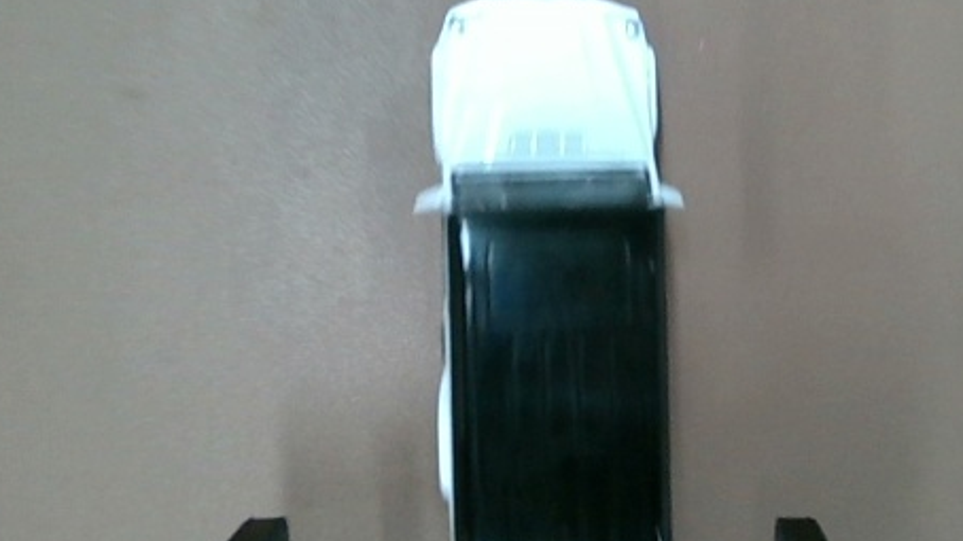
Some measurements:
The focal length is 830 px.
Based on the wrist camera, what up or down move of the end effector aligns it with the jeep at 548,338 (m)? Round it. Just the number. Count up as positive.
0.04
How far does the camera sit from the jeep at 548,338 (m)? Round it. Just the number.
0.17
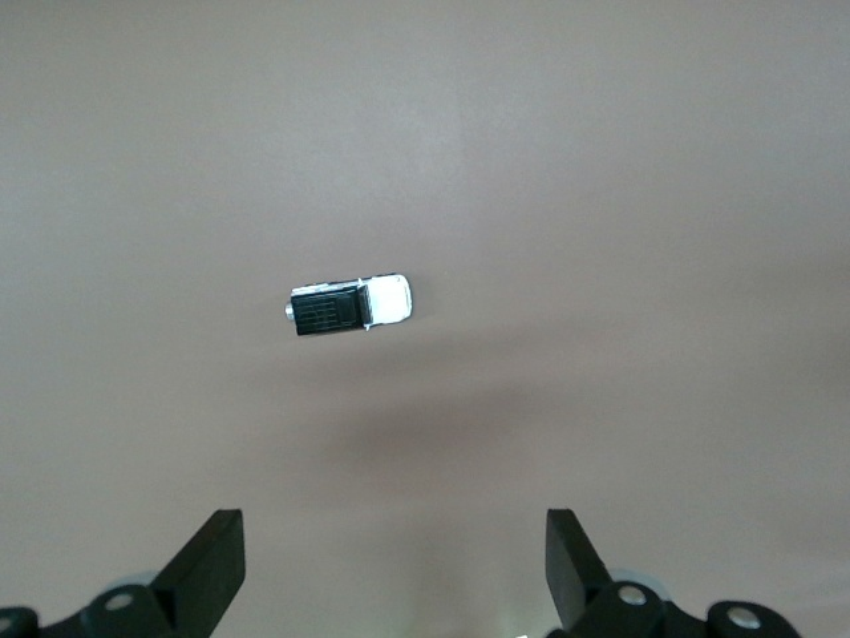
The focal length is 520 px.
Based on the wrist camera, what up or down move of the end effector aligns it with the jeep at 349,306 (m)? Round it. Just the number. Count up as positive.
0.05
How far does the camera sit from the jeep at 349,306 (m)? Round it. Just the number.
0.54
